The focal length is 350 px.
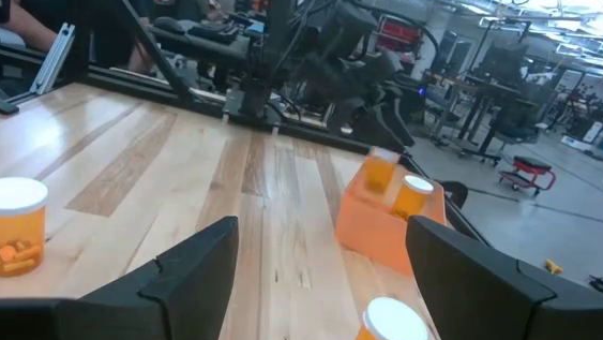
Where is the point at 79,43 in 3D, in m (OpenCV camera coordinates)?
(-0.427, -0.243, 0.647)

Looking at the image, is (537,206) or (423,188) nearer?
(423,188)

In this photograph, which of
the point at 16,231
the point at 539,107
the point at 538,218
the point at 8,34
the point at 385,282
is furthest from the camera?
the point at 539,107

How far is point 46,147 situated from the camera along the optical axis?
0.440m

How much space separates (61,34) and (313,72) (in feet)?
1.564

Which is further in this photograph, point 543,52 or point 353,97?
point 543,52

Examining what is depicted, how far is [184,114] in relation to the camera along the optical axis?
2.278 feet

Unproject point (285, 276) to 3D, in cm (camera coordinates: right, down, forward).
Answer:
(-1.7, 11.0, 36.3)

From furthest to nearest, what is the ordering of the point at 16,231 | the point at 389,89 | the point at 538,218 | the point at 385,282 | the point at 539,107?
the point at 539,107 → the point at 538,218 → the point at 389,89 → the point at 385,282 → the point at 16,231

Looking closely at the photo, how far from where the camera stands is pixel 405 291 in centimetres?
40.1

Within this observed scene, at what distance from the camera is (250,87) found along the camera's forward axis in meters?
0.721

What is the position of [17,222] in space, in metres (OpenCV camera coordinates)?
(-0.210, 0.039, 0.247)

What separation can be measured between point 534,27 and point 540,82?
682mm

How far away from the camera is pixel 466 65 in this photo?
447.0 centimetres

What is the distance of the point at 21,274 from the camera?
0.881 feet

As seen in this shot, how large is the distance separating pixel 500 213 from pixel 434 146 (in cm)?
154.9

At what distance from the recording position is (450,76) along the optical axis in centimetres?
453.0

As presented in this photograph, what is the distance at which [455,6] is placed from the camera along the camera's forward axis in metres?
4.333

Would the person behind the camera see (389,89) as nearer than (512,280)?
No

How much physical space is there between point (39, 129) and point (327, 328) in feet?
1.534

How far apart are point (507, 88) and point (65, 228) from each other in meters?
5.081

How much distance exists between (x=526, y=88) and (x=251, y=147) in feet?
16.518

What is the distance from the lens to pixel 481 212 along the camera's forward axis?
359.8cm
